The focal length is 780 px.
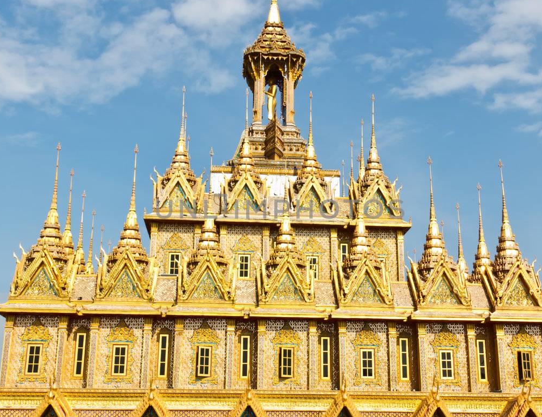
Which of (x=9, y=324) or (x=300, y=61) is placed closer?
(x=9, y=324)

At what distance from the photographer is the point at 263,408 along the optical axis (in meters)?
30.6

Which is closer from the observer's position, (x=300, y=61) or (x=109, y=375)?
(x=109, y=375)

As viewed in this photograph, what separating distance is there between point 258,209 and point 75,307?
12.6 metres

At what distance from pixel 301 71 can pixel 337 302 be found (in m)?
25.1

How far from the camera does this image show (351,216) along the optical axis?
43.9m

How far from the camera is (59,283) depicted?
3488 cm

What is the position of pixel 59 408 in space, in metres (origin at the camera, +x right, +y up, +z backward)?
(-7.79, -7.35, -28.67)

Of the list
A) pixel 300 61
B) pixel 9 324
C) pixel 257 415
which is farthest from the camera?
pixel 300 61

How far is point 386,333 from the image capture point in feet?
116

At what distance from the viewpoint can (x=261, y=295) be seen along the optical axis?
35327mm

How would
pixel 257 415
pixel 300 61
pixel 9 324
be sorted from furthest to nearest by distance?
pixel 300 61 → pixel 9 324 → pixel 257 415

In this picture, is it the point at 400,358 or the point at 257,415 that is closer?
the point at 257,415

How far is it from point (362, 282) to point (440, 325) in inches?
161

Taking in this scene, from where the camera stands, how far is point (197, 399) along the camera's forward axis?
30.5 m

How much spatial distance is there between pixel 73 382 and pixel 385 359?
45.6 ft

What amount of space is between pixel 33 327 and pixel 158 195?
11.5m

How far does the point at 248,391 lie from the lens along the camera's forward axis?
29150 millimetres

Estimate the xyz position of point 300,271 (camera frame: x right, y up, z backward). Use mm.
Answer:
(1369, -2949, -36027)

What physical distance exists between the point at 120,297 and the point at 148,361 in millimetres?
3136

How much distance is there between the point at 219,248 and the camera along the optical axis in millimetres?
40531

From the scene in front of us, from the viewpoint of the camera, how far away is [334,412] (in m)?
29.5

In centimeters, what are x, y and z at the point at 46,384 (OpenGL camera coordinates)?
(-970, -763, -3367)
